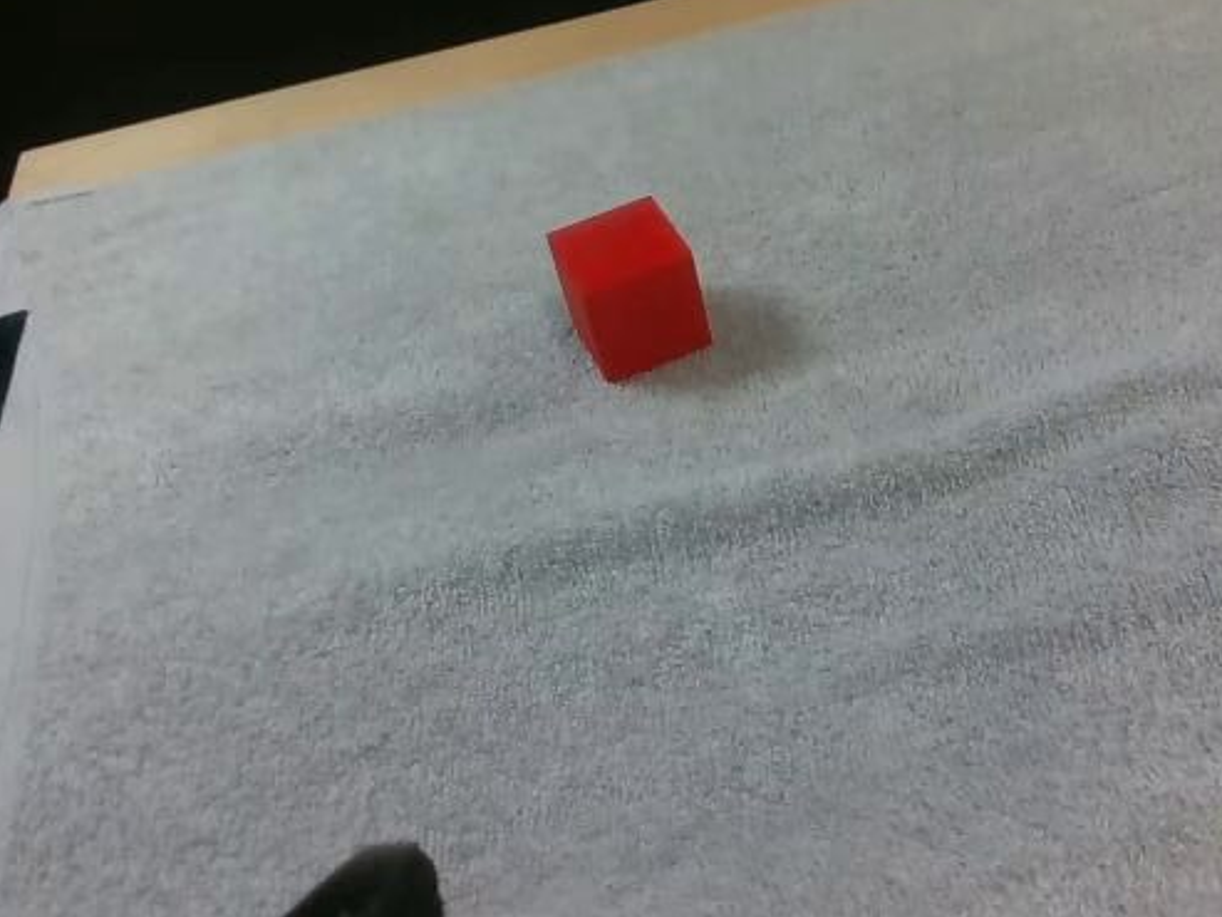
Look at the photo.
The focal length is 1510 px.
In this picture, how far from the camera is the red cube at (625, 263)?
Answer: 473 millimetres.
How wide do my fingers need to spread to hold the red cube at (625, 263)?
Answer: 43 millimetres.
